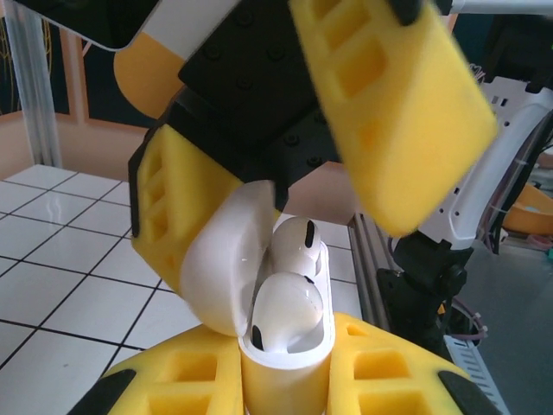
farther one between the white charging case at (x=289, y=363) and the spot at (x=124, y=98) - The spot at (x=124, y=98)
